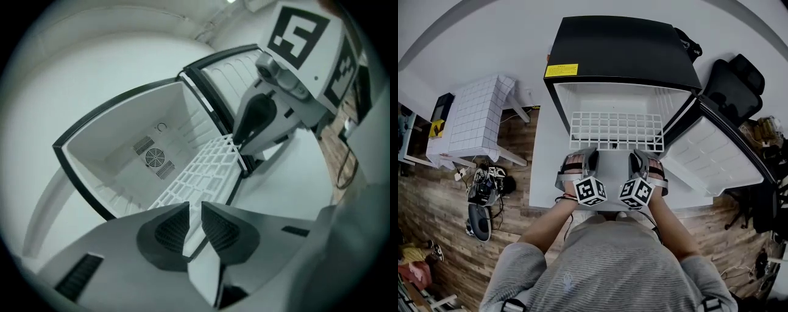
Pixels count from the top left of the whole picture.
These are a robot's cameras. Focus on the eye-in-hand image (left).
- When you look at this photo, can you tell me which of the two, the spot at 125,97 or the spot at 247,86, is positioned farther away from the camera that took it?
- The spot at 247,86.
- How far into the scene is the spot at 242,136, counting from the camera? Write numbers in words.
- Fourteen centimetres.
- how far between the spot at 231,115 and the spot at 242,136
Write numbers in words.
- Seventeen centimetres.
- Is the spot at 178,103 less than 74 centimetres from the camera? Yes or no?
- Yes.
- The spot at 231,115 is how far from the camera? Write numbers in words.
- Twenty-seven centimetres.
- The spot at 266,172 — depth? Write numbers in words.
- Thirty-four centimetres.
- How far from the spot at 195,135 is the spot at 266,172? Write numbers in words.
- Thirty-five centimetres.
